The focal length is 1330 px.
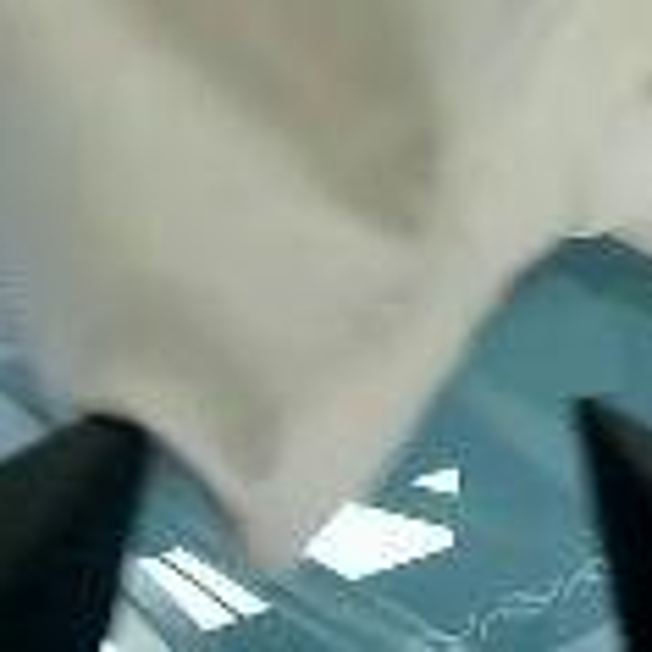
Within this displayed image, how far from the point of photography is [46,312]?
246 mm

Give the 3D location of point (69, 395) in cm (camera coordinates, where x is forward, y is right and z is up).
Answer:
(25.2, -4.8, -1.3)

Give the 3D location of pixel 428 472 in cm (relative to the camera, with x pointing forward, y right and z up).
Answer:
(33.0, 2.5, -3.6)

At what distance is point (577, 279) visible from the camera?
35.4cm

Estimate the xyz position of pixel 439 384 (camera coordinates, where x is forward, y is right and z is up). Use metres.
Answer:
(0.314, 0.027, -0.014)

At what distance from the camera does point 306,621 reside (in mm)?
313

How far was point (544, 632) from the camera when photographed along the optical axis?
37.6 centimetres

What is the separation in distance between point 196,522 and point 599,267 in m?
0.139

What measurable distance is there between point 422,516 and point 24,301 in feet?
0.422

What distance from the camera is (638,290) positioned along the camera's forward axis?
1.229 feet

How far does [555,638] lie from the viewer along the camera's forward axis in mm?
380

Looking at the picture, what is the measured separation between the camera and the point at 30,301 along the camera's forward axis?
0.804 feet

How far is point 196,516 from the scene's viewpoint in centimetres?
28.5

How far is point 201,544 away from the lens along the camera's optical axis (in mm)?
287

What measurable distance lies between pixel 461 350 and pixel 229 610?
8.2cm

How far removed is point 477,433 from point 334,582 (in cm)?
5.5
